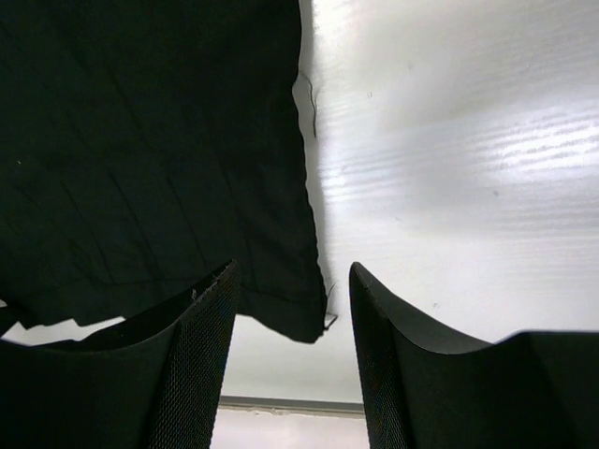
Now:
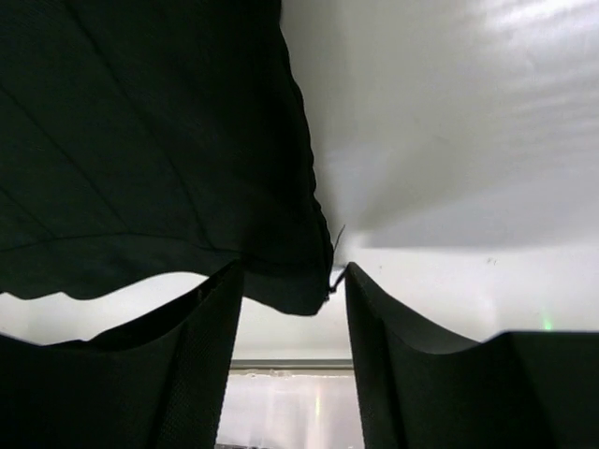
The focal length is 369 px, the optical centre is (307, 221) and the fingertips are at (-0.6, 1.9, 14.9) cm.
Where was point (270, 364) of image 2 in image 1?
[272, 404]
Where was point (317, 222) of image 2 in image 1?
[315, 264]
